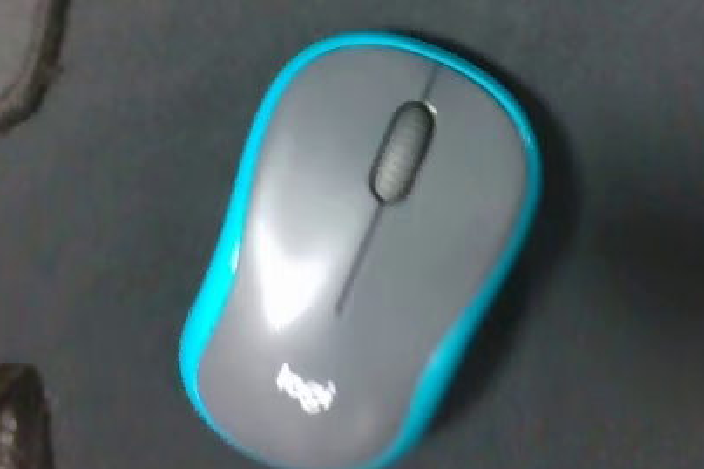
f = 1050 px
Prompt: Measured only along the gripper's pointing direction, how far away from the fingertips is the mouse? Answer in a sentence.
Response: The fingertips would come level with the mouse after a forward move of 8.7 centimeters.

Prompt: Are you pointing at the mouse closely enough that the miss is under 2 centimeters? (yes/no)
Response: yes

